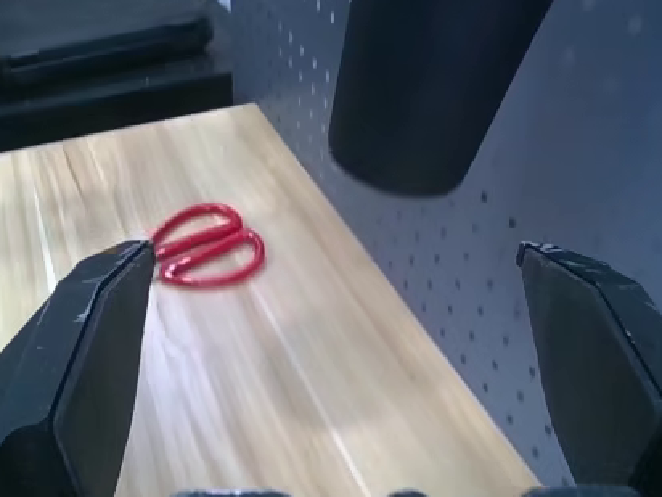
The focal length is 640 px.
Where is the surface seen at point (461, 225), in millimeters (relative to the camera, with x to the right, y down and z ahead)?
(78, -14, 389)

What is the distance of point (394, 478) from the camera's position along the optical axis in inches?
14.94

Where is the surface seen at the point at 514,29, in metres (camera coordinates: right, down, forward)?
(0.060, -0.071, 0.209)

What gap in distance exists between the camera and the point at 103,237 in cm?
50.3

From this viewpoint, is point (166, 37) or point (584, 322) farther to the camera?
point (166, 37)

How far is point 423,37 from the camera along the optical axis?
209 mm

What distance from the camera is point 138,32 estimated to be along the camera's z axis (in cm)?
89.6

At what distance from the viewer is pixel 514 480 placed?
38.6 cm

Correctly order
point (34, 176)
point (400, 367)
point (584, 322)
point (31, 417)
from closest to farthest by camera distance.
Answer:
point (31, 417) < point (584, 322) < point (400, 367) < point (34, 176)

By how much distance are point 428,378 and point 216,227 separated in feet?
0.67

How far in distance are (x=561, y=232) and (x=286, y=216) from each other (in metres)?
0.27

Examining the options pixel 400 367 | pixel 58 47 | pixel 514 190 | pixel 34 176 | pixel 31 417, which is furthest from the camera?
pixel 58 47

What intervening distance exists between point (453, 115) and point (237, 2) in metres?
0.48

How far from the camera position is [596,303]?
0.10 metres

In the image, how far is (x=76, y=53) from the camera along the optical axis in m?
0.86

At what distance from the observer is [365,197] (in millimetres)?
493

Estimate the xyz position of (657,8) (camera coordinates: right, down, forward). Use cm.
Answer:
(12.1, -8.9, 24.0)

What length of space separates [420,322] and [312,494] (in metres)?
0.15

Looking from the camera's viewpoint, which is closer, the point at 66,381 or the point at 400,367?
the point at 66,381

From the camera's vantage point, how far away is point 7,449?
7.3 centimetres

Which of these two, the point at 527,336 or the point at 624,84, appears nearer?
the point at 624,84

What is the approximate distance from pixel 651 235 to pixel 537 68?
0.09 meters

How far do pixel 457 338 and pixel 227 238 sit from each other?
0.643 ft
